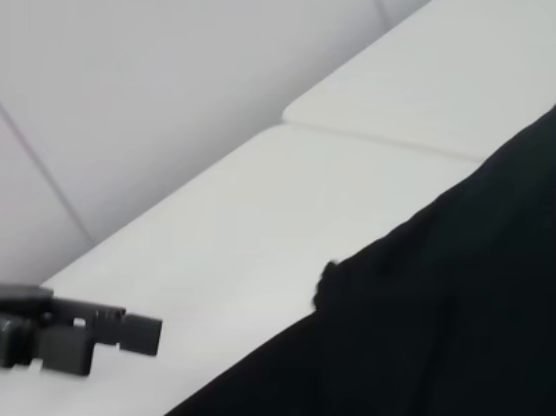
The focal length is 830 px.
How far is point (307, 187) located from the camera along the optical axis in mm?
660

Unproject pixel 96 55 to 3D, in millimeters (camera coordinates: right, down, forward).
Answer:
(-165, -138, 764)

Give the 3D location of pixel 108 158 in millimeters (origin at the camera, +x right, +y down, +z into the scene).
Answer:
(-161, -47, 794)

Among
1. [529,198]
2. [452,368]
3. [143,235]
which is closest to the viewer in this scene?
[452,368]

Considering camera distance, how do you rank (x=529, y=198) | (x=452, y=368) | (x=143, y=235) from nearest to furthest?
1. (x=452, y=368)
2. (x=529, y=198)
3. (x=143, y=235)

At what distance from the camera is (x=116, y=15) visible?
30.04 inches

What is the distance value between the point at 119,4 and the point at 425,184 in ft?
1.137

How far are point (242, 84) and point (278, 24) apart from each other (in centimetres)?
7.0

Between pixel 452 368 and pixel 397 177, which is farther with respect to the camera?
pixel 397 177

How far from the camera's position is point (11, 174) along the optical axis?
755mm

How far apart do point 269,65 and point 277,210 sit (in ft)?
0.812

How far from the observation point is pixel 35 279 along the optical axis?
0.783 meters

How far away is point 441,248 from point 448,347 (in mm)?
91

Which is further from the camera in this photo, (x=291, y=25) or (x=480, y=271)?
(x=291, y=25)

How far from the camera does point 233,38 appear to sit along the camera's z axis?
822 millimetres

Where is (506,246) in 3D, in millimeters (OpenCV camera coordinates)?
(130, 22, 480)

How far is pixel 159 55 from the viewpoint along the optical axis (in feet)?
2.598

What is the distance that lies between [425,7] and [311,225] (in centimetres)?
37.8

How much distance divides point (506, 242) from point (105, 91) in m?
0.432

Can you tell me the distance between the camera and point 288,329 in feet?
1.640

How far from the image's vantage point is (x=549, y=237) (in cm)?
47.1

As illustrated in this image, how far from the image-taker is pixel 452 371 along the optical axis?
1.367 feet

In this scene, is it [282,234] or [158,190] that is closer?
[282,234]
